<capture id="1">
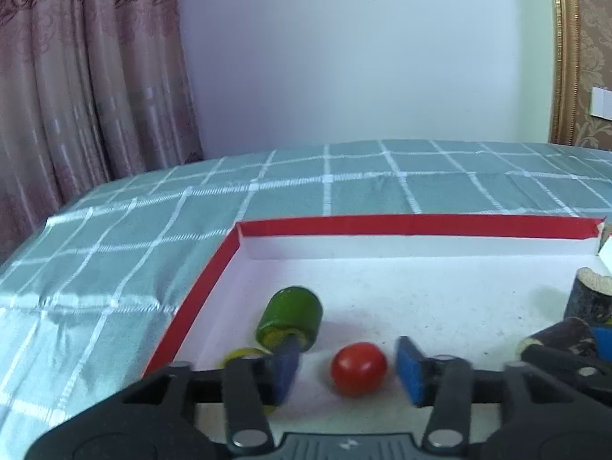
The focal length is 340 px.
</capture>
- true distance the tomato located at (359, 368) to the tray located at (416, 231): 0.127 metres
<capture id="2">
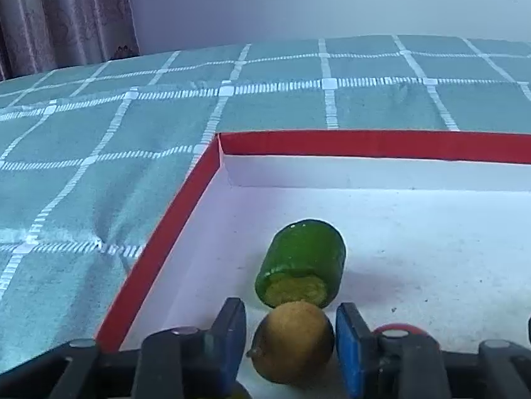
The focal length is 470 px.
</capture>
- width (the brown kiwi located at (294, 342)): 0.024 metres
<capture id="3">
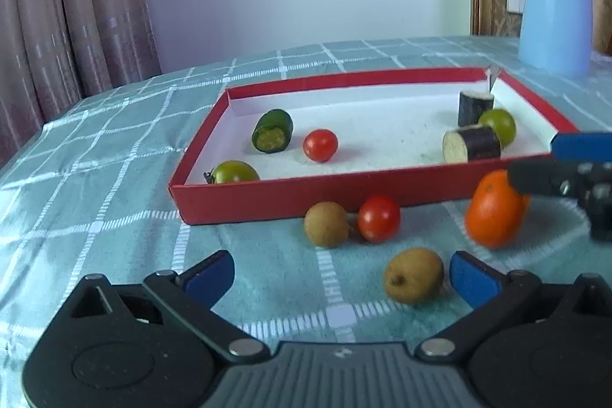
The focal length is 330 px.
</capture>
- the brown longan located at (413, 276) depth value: 0.142 metres
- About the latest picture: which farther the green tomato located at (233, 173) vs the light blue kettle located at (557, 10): the light blue kettle
